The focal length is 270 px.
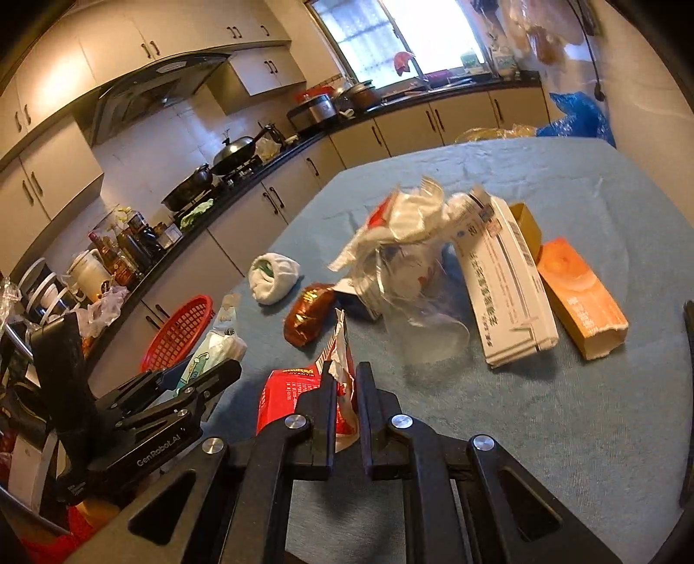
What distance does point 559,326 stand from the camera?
0.478 ft

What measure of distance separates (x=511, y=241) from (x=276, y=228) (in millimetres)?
1229

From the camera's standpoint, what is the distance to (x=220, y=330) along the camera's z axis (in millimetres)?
208

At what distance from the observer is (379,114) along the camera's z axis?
134.0 cm

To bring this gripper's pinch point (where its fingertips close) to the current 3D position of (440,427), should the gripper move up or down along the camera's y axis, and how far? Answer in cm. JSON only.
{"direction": "down", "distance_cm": 4.4}

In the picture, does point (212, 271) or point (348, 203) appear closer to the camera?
point (348, 203)

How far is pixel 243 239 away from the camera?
1.098 m

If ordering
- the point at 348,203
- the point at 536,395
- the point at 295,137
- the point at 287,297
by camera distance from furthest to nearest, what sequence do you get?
the point at 295,137 → the point at 348,203 → the point at 287,297 → the point at 536,395

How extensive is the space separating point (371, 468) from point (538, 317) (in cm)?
13.2

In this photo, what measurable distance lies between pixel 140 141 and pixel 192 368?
1.624 m

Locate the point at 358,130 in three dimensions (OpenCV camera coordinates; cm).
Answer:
(10.5, -109.6, 147.1)

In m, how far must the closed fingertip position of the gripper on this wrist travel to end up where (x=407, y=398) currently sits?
0.069

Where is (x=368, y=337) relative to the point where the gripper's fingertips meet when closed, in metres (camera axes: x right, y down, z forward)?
(0.022, -0.004, 0.097)

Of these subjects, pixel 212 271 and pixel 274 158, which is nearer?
pixel 212 271

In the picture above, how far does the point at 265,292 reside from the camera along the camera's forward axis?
1.015 feet

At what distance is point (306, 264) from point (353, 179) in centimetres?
30.7

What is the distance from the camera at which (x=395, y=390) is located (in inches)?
7.06

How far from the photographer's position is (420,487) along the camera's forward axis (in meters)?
0.049

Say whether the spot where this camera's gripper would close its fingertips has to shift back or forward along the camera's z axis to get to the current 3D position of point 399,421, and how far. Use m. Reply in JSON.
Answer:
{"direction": "back", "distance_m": 0.053}

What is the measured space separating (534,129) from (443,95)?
2.393ft

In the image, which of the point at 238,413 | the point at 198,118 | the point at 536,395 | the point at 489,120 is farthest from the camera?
the point at 198,118

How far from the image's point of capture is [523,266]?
5.52 inches

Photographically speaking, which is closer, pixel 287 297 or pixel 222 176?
pixel 287 297

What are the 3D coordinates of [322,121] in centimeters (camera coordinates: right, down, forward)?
(-13.3, -120.1, 150.3)

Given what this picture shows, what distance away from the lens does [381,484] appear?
0.439ft

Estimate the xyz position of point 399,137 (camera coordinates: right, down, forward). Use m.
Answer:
(0.357, -1.006, 1.407)

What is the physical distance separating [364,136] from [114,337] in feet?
5.624
